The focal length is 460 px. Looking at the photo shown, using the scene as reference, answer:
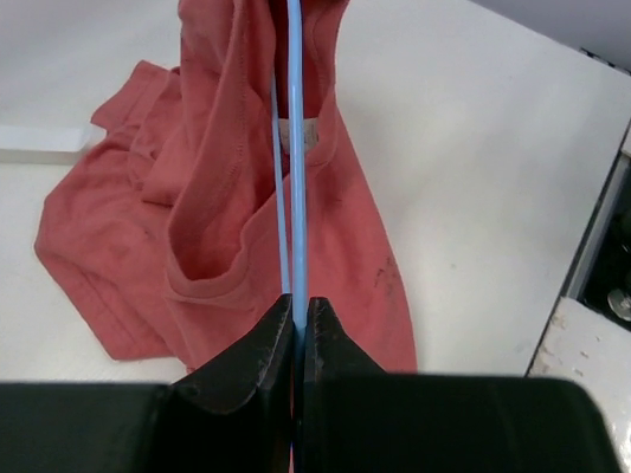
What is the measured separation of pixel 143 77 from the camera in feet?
1.595

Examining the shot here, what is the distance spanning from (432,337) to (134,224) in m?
0.267

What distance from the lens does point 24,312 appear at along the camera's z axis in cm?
36.4

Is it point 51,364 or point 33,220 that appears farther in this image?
point 33,220

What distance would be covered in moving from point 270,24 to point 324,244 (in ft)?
0.635

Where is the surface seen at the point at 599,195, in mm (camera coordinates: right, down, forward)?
(296, -42, 477)

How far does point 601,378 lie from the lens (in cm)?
37.7

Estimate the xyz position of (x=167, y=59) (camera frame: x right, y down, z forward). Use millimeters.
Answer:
(-163, -194, 514)

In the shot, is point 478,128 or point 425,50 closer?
point 478,128

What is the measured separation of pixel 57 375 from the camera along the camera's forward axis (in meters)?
0.343

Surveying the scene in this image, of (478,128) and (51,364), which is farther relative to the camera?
(478,128)

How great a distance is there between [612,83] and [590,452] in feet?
2.178

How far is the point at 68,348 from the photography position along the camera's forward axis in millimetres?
353

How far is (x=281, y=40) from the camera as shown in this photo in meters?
0.242

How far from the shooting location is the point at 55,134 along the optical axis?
0.428 meters

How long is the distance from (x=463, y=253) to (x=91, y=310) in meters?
0.323

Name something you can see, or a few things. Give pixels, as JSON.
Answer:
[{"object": "light-blue wire hanger", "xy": [295, 141]}]

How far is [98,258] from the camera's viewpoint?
373 millimetres
